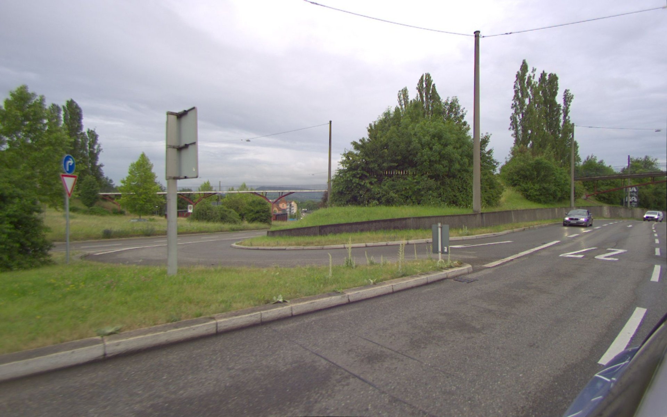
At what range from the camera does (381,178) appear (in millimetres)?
28233

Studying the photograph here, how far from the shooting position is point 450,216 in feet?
63.5

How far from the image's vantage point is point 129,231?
30.3 meters

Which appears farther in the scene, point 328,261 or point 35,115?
point 35,115

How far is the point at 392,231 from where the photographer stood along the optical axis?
690 inches

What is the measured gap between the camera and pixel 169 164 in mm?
8026

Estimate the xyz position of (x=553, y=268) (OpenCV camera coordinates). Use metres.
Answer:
(5.81, 1.58, 8.92)

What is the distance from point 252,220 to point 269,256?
160 ft

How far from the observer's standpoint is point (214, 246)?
2186 cm

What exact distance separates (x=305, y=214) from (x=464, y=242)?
1256 centimetres

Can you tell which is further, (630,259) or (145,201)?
(145,201)

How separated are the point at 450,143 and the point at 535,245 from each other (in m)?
12.9

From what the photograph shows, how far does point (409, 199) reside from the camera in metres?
25.6

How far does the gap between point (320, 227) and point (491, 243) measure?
8.83 meters

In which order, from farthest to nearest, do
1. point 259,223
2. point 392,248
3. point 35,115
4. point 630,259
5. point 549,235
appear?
point 259,223 > point 35,115 > point 549,235 > point 392,248 > point 630,259

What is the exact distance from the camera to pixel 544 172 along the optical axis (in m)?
37.1

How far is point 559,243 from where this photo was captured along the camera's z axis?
14803mm

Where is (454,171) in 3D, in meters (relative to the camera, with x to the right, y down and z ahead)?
(9.49, -2.38, 26.00)

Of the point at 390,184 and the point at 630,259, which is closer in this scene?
the point at 630,259

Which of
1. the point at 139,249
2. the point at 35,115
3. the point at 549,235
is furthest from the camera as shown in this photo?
the point at 35,115

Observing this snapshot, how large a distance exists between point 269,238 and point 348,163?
10.1 meters

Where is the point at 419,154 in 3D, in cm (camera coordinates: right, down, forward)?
(668, -356, 2547)

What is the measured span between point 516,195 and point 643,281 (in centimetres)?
3223
